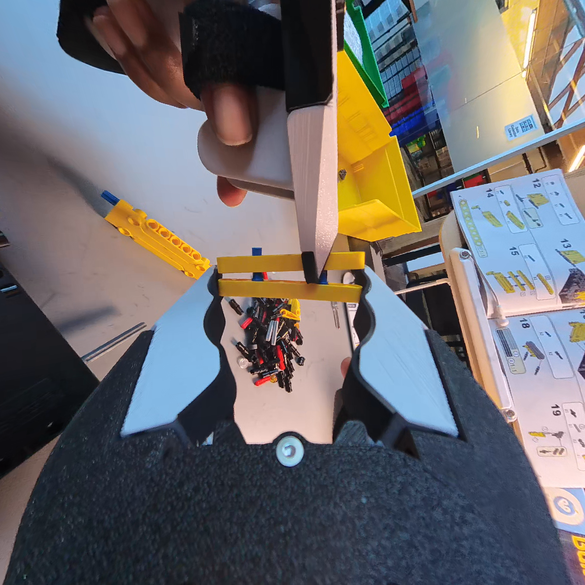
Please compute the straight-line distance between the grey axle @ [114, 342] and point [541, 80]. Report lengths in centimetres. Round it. 514cm
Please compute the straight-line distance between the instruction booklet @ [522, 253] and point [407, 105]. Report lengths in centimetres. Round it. 526cm
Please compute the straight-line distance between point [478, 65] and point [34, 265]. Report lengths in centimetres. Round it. 525cm
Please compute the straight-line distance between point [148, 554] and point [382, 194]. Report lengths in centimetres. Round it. 60cm
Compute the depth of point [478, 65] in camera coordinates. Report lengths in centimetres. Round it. 338cm
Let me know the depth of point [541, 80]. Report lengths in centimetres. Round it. 309cm
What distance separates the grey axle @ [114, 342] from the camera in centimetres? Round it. 13cm
